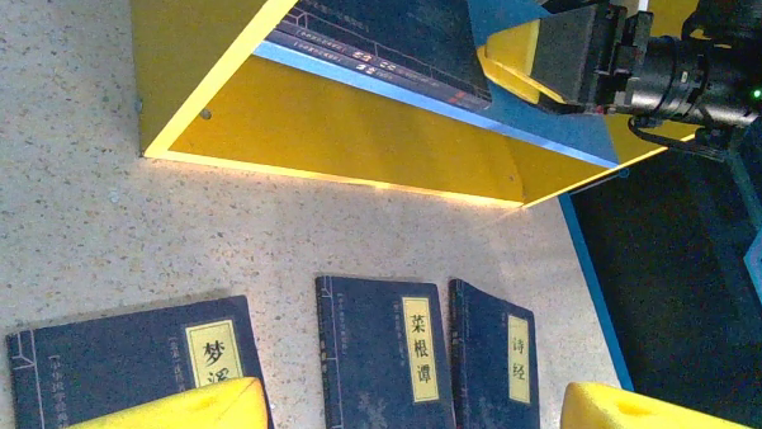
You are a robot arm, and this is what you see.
fingertip plane to the yellow label near (415, 307): 12.0 inches
tool-frame planar fingertip move to the dark cover near (401, 22): 0.3 inches left / 1.8 inches up
the navy book near (384, 359) observed depth: 16.3 inches
lateral gap from the gripper to the navy book near (384, 359): 0.9 inches left
